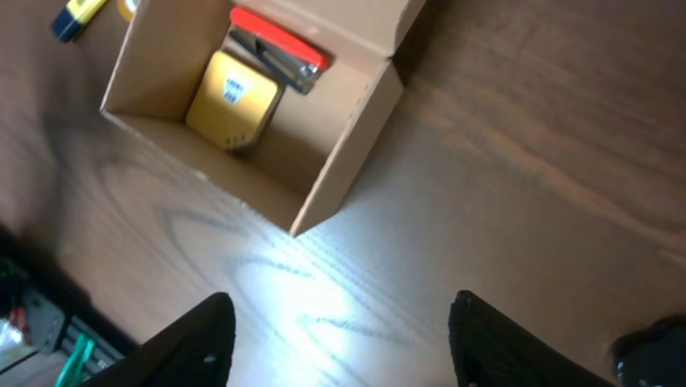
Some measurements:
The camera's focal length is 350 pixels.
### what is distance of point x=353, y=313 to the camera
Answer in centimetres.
34.3 centimetres

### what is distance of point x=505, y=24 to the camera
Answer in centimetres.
28.4 centimetres

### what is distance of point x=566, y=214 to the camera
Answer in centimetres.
28.6 centimetres

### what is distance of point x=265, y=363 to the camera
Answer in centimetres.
37.4 centimetres

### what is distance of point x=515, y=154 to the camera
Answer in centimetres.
29.2 centimetres

